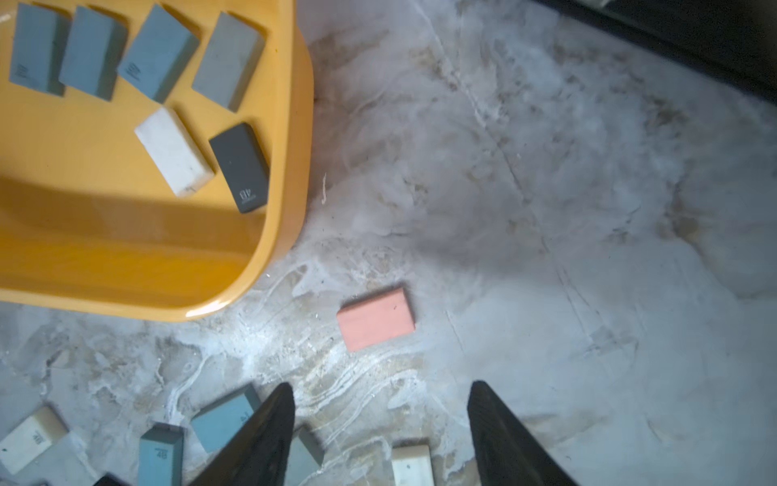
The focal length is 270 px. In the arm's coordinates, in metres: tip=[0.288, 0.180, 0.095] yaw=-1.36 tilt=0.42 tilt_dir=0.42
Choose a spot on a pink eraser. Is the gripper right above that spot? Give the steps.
Pink eraser: pixel (374, 318)
Spot straight below the gripper: (395, 324)
Offset right in the image: about -0.013 m
Offset up in the image: about 0.004 m
Image right, in the arm's axes = (cos(yaw), sin(yaw)) = (cos(-1.36), sin(-1.36)) = (0.209, -0.978)
Image up, in the arm's axes = (-sin(yaw), cos(yaw)) = (0.978, 0.209)
Move = offset right * image right + offset up * image up = -0.013 * (0.209, -0.978) + 0.004 * (0.978, 0.209) = (0.001, 0.014) m
New position = tip + move = (0.288, 0.180) + (0.001, 0.014) = (0.289, 0.194) m
Length of the move = sqrt(0.001^2 + 0.014^2) = 0.014 m
Lined up (within 0.02 m)? 0.014 < 0.02, so yes
